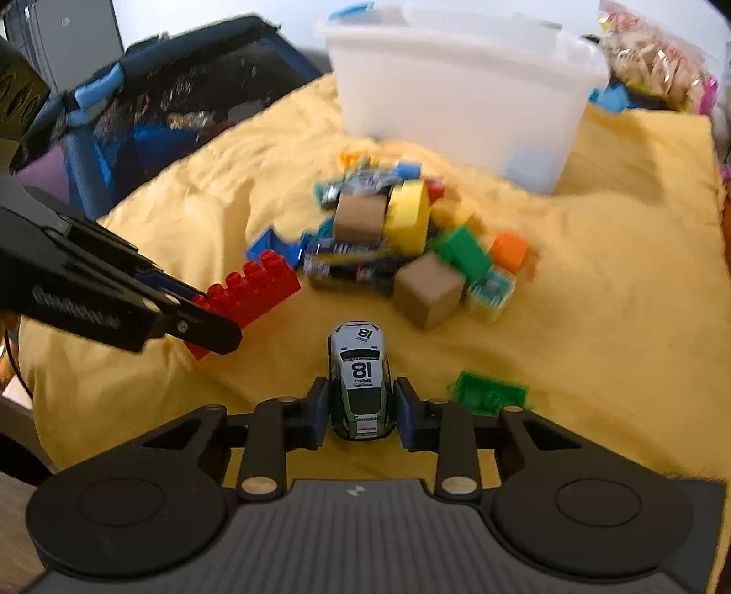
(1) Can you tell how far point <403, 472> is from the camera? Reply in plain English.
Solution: The camera is separated from point <403, 472> by 5.7 inches.
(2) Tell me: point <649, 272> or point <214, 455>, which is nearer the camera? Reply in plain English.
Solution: In this photo, of point <649, 272> and point <214, 455>, the one closer to the camera is point <214, 455>.
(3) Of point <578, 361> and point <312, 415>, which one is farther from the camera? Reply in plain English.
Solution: From the camera's viewpoint, the farther of point <312, 415> and point <578, 361> is point <578, 361>.
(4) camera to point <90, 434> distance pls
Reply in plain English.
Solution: From the lens, point <90, 434> is about 6.0 inches away.
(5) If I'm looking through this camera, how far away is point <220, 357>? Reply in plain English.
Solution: The picture puts point <220, 357> at a depth of 7.3 inches.
